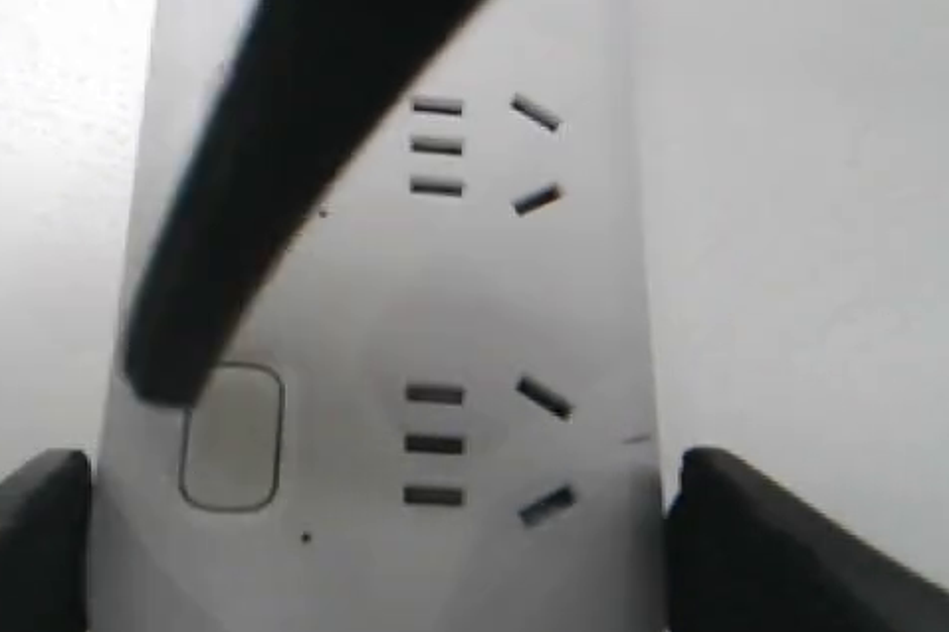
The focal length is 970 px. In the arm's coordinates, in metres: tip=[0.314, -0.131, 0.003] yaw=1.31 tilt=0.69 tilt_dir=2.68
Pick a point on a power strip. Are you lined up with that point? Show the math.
Power strip: at (383, 583)
Spot straight below the gripper: (392, 560)
Gap right in the picture: about -0.002 m
Gap up in the picture: about -0.003 m
Picture right, in the arm's axes = (cos(yaw), sin(yaw)) = (cos(1.31), sin(1.31)) = (0.258, 0.966)
Picture up, in the arm's axes = (-sin(yaw), cos(yaw)) = (-0.966, 0.258)
Move = gap right * picture right + gap up * picture up = -0.002 * (0.258, 0.966) + (-0.003) * (-0.966, 0.258) = (0.002, -0.003) m
Target = tip + move = (0.314, -0.131) + (0.002, -0.003) = (0.316, -0.134) m
Length of the move = sqrt(0.002^2 + (-0.003)^2) = 0.004 m
Lined up (within 0.02 m)? 0.004 < 0.02, so yes
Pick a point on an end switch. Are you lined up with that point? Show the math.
End switch: at (228, 440)
Spot straight below the gripper: (392, 560)
Gap right in the picture: about -0.020 m
Gap up in the picture: about 0.013 m
Picture right, in the arm's axes = (cos(yaw), sin(yaw)) = (cos(1.31), sin(1.31)) = (0.258, 0.966)
Picture up, in the arm's axes = (-sin(yaw), cos(yaw)) = (-0.966, 0.258)
Move = gap right * picture right + gap up * picture up = -0.020 * (0.258, 0.966) + 0.013 * (-0.966, 0.258) = (-0.018, -0.016) m
Target = tip + move = (0.314, -0.131) + (-0.018, -0.016) = (0.296, -0.147) m
Length of the move = sqrt((-0.018)^2 + (-0.016)^2) = 0.024 m
Lined up (within 0.02 m)? 0.024 >= 0.02, so no
